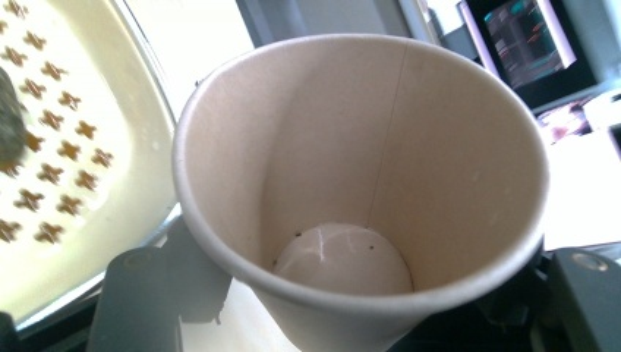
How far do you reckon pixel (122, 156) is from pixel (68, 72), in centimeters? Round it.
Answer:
Straight line: 4 cm.
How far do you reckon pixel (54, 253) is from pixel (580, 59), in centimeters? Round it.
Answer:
Straight line: 218 cm.
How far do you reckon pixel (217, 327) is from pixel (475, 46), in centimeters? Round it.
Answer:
Straight line: 202 cm.
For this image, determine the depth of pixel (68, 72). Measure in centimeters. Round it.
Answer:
Maybe 13 cm.
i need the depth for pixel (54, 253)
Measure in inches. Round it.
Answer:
The depth is 4 in.
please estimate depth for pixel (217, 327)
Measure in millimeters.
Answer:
Approximately 254 mm.
